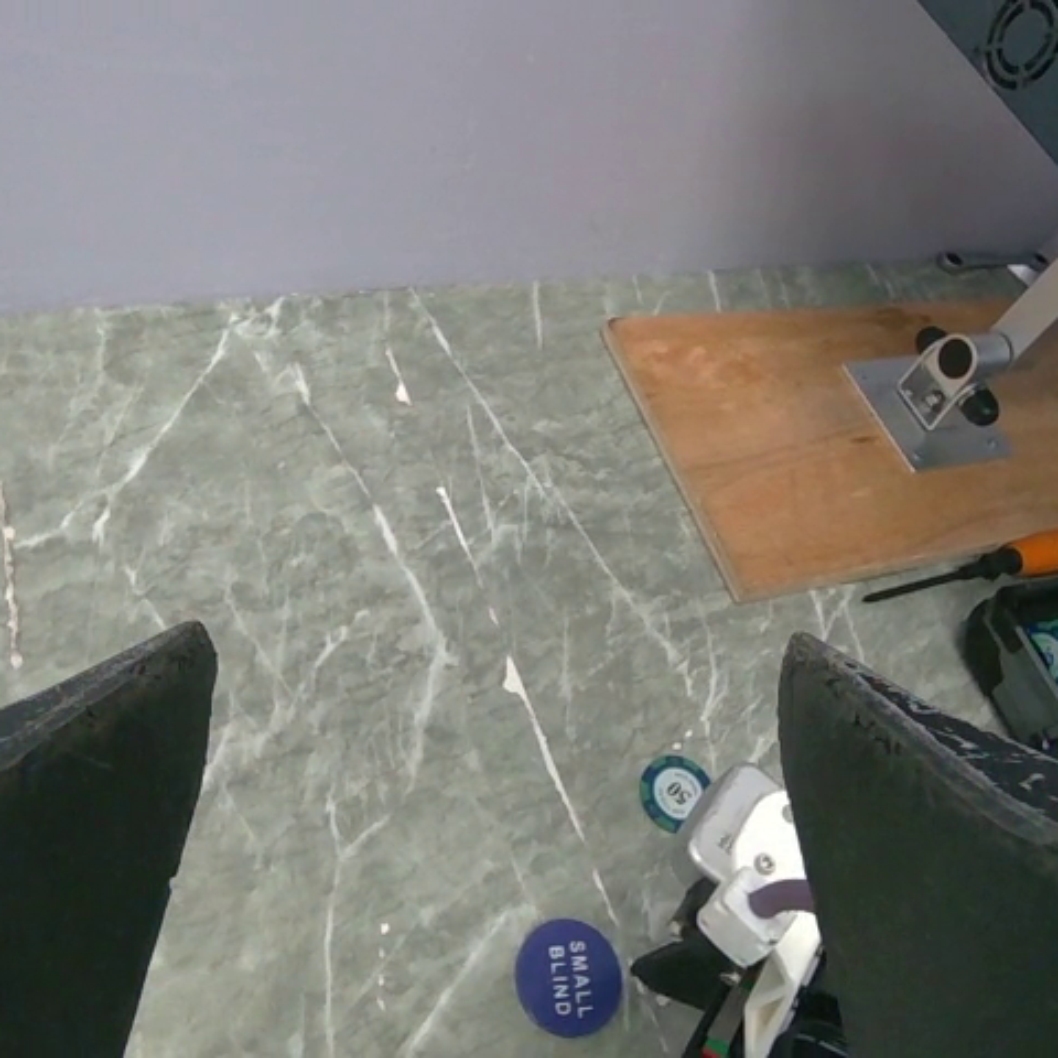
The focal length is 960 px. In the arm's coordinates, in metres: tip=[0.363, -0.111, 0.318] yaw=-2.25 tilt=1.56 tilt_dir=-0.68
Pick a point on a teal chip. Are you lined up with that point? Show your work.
Teal chip: pixel (675, 781)
Going straight down, the gripper lands at: (321, 1030)
Gap right in the picture ≈ 0.157 m
Gap up in the picture ≈ 0.123 m
Picture right, in the arm's axes = (cos(yaw), sin(yaw)) = (cos(-2.25), sin(-2.25)) = (-0.628, -0.778)
Picture up, in the arm's axes = (-sin(yaw), cos(yaw)) = (0.778, -0.628)
Move = gap right × picture right + gap up × picture up = 0.157 × (-0.628, -0.778) + 0.123 × (0.778, -0.628) = (-0.003, -0.199) m
Target = tip + move = (0.363, -0.111) + (-0.003, -0.199) = (0.360, -0.310) m
Length of the move = √((-0.003)² + (-0.199)²) = 0.199 m
Lined up (within 0.02 m)? 0.199 ≥ 0.02, so no
